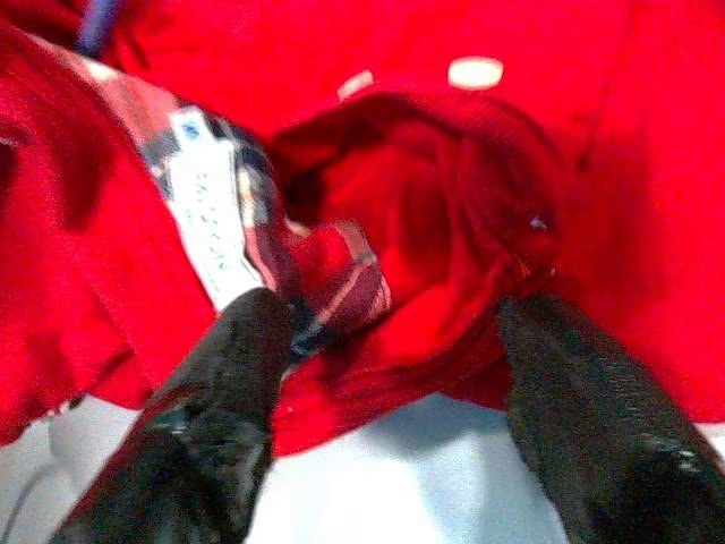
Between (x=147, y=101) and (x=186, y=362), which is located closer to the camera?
(x=186, y=362)

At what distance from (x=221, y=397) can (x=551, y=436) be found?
5.4cm

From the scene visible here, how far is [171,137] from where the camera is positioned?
0.137 m

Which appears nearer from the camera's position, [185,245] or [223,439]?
[223,439]

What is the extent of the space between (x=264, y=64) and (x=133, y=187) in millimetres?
62

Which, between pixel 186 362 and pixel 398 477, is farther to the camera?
pixel 398 477

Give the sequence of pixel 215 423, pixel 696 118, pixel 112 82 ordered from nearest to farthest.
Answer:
pixel 215 423 → pixel 696 118 → pixel 112 82

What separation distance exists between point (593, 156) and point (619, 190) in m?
0.011

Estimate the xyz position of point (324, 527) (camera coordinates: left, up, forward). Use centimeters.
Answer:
(1.1, -8.6, 14.9)

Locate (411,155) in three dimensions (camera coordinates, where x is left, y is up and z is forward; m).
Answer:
(-0.016, 0.033, 0.136)

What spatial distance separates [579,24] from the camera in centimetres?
12.1

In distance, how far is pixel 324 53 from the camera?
15.3cm

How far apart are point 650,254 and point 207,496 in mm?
112

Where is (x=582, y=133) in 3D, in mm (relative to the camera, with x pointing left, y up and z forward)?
(-58, 35, 117)

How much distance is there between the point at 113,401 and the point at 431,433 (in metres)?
0.114

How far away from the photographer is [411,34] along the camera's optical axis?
0.141 metres

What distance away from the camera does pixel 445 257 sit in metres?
0.129

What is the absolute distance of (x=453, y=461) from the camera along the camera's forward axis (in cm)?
13.5

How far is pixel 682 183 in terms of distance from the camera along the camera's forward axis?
0.359 feet

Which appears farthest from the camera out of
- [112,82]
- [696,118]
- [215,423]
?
[112,82]

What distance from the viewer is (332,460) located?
15.2cm

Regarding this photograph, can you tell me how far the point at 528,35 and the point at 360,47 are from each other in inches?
2.10

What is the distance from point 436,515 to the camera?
5.29 inches
